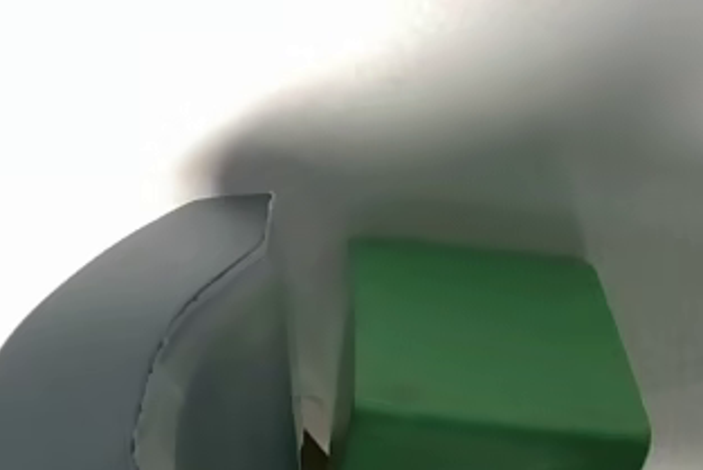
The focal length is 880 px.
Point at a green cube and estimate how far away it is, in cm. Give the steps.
Location: (499, 435)
Edge pixels: (352, 393), (645, 414)
Apparent size = √((645 − 352)² + (414 − 393)²) = 294 px
True size ≈ 3.8 cm
Depth = focal length × true size ÷ apparent size = 880 × 3.8 ÷ 294 = 11.4 cm
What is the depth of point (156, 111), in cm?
13.4
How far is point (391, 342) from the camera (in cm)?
12.3
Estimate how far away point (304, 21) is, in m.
0.124
